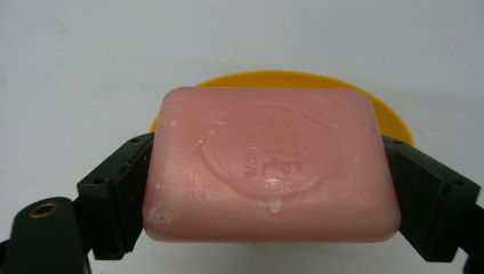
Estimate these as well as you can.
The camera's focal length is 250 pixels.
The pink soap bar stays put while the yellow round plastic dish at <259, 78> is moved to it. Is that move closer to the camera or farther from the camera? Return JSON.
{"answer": "closer"}
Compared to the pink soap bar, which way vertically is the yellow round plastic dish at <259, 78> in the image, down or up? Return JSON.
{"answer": "up"}
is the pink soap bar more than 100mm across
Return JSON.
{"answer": false}
